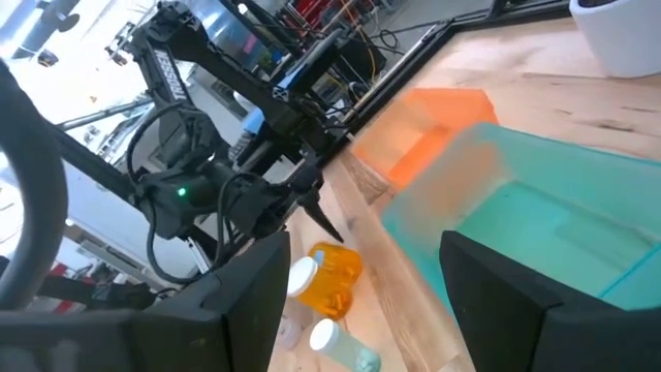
On which side of the gripper's jaws does the round white cap located at [324, 335] appear in the photo, left or right? Answer: left
What should the robot do to move the teal bin located at [554, 200] to where the round white cap located at [324, 335] is? Give the distances along the camera's left/right, up/down and forward/back. (in millimetres) A rough figure will do. Positive means right and up and forward. Answer: (-187, -107, -3)
